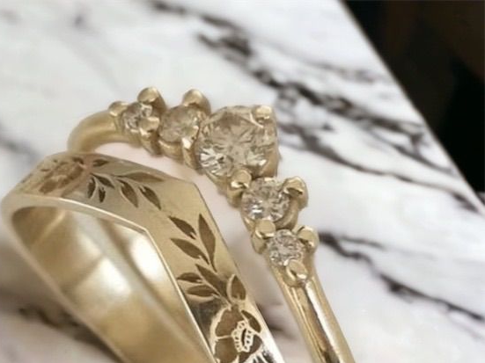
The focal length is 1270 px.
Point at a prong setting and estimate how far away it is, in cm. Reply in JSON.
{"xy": [230, 166], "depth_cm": 5.7}
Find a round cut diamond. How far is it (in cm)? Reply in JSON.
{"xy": [234, 142], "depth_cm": 5.8}
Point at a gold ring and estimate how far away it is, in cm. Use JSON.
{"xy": [196, 281], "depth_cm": 5.5}
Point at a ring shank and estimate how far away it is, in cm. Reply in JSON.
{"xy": [305, 317], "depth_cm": 5.4}
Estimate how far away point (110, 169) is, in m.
0.059
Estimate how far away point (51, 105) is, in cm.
7.4
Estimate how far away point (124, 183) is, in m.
0.058
